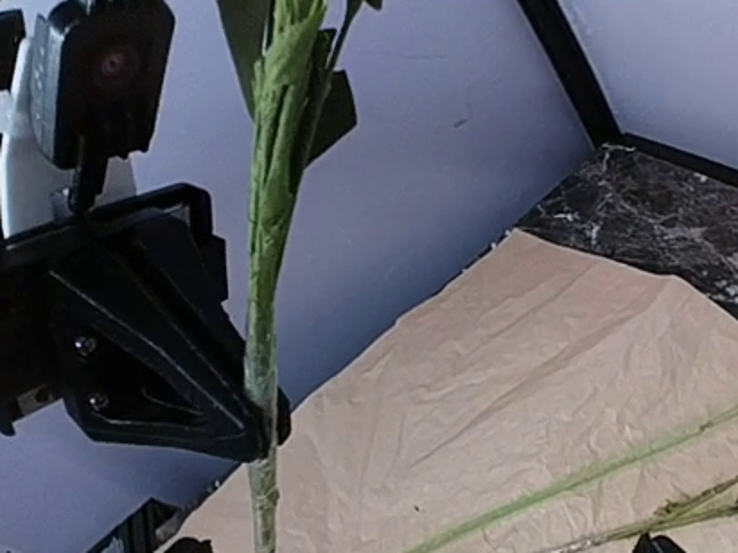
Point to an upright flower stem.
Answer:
(272, 280)

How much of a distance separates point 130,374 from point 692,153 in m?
0.607

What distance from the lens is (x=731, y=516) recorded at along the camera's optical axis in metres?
0.316

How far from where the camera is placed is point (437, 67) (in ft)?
2.029

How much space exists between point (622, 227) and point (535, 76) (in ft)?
0.706

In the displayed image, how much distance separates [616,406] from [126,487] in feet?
1.913

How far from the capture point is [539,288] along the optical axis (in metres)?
0.548

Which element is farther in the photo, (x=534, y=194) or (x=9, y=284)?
(x=534, y=194)

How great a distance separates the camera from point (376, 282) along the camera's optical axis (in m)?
0.694

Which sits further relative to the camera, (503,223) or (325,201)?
(503,223)

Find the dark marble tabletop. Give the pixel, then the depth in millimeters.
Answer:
(724, 236), 470 millimeters

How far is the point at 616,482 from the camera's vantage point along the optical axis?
0.384 metres

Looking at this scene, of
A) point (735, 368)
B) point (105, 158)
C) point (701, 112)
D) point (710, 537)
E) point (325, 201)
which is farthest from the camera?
point (325, 201)

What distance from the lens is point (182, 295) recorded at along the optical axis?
0.553 feet

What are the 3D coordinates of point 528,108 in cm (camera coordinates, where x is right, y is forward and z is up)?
(18.2, 67.0, 19.3)

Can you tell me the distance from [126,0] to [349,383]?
0.503 metres

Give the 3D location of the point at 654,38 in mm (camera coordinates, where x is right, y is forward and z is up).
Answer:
(269, 510, 227)

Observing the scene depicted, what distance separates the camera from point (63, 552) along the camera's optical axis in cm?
70.5

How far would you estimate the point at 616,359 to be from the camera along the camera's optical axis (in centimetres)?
42.3
